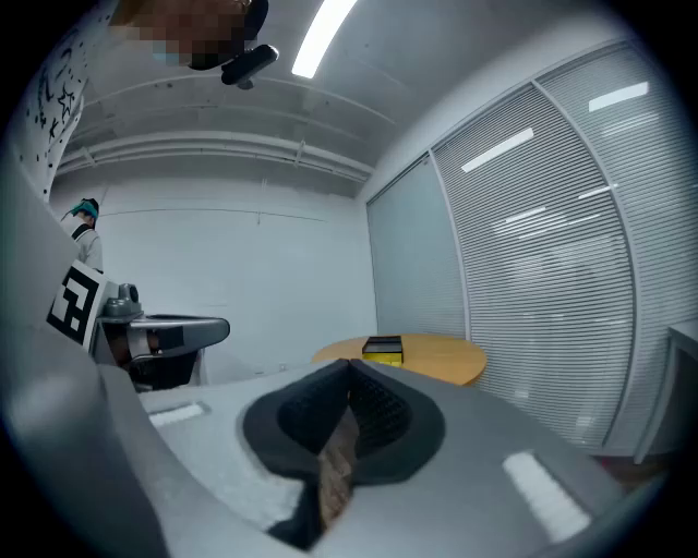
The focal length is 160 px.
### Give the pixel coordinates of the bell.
Not in the image.

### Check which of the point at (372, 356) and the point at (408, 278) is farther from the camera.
point at (408, 278)

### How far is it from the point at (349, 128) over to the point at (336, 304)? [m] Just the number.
2.70

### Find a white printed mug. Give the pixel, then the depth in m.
White printed mug not visible.

